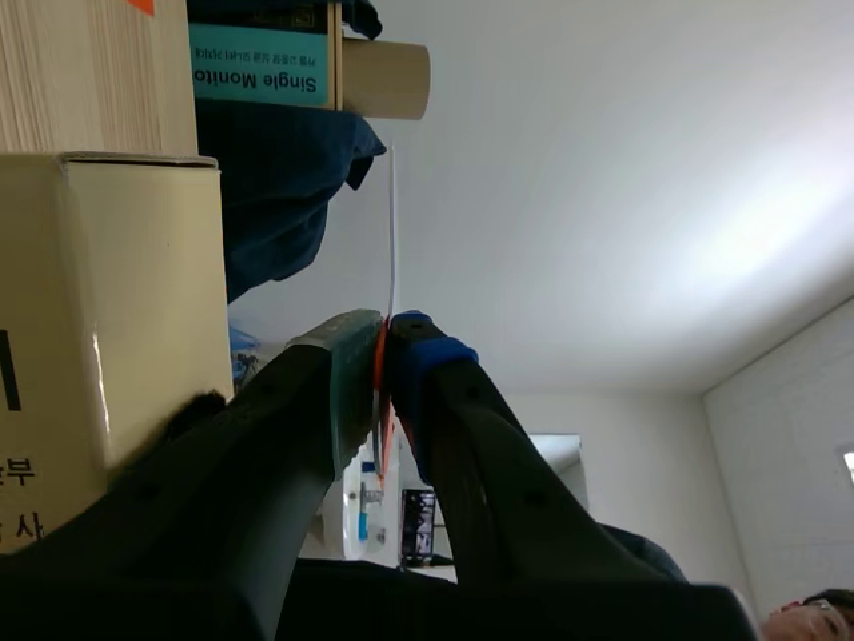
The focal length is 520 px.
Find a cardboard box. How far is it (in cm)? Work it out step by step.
Pixel: (114, 323)
Opposite edges: (115, 155), (115, 474)
Apparent size = 474 - 155 = 319 px
Real size: about 8.3 cm
Depth = focal length * real size / apparent size = 520 * 8.3 / 319 = 13.5 cm
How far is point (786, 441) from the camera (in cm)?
206.8
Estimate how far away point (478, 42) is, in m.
0.951
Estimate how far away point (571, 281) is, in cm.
171.0
